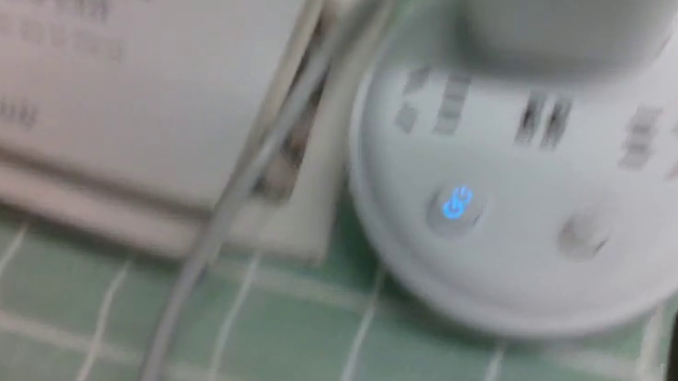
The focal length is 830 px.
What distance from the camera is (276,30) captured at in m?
0.303

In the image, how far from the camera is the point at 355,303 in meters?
0.302

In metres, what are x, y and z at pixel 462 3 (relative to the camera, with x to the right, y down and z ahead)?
(0.040, -0.062, 0.269)

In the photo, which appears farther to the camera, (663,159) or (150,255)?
(150,255)

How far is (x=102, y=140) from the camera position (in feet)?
0.996

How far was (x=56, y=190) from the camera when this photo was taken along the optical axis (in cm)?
31.6

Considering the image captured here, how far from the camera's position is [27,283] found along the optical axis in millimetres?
335

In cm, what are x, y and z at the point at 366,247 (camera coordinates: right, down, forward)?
(1.0, 2.1, 30.9)

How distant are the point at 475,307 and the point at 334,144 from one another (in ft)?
0.290

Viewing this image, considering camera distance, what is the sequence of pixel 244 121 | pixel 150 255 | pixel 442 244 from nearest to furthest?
pixel 442 244
pixel 244 121
pixel 150 255

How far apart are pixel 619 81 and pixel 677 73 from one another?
0.019 meters

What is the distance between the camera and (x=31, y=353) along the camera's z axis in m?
0.326

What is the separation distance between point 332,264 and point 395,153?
5.2 centimetres

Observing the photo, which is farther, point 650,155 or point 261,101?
point 261,101

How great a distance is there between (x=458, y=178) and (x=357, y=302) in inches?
2.42

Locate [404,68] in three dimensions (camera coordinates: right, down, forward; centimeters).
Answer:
(2.3, -4.3, 29.2)

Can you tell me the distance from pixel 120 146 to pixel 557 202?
152 millimetres

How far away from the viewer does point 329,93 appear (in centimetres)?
32.4

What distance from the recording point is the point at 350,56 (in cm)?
32.5

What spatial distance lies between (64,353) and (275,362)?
0.080m

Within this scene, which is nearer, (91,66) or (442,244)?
(442,244)

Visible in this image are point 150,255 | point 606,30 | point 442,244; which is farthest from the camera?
point 150,255

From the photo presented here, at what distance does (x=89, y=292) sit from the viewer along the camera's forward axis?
327mm
